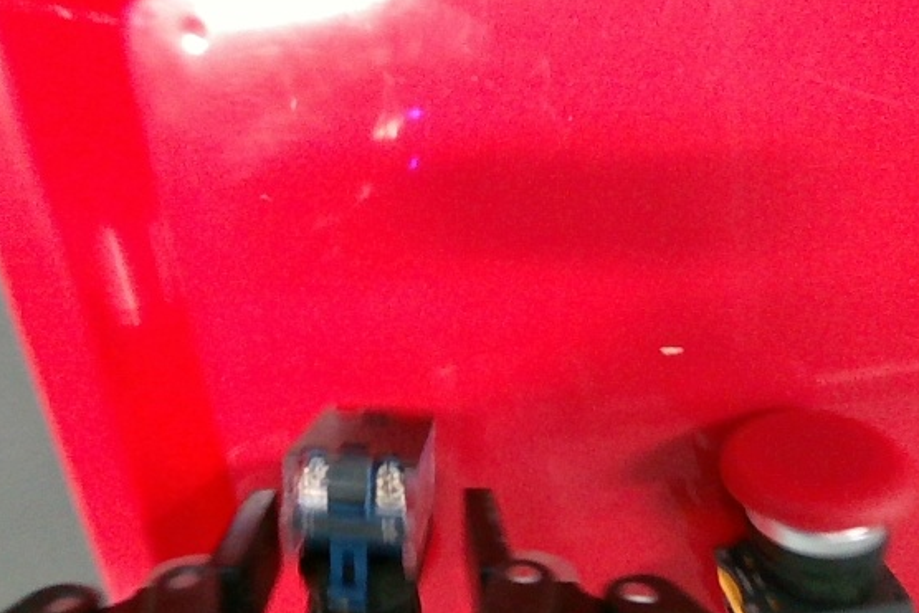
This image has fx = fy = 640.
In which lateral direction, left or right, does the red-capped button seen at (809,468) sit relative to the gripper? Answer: Going by the photo, right.
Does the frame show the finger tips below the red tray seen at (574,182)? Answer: Yes.
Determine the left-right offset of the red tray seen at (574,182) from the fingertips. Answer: That's 47 millimetres right.
